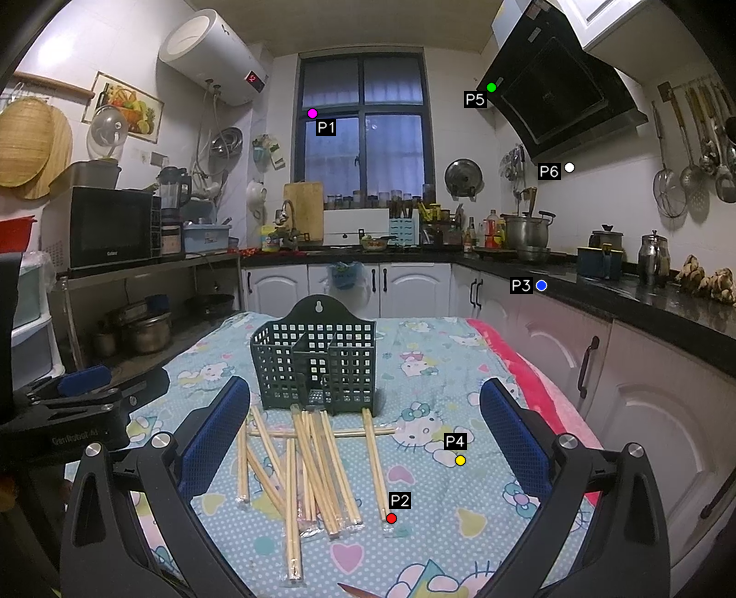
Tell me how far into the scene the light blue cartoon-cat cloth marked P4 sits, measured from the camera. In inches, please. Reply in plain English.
10.9 inches, roughly.
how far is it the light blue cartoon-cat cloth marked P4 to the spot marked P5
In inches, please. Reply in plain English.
My estimate is 65.8 inches.
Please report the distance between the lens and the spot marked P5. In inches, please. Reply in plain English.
Depth: 42.5 inches.
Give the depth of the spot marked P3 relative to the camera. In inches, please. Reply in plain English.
Its depth is about 23.2 inches.
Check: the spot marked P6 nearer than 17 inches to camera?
no
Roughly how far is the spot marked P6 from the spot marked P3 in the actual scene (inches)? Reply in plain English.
It's about 39.1 inches.
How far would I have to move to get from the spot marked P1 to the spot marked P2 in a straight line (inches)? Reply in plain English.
About 103.3 inches apart.
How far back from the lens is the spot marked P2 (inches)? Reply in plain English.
I'd estimate 8.0 inches.
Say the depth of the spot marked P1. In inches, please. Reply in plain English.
Close to 79.5 inches.
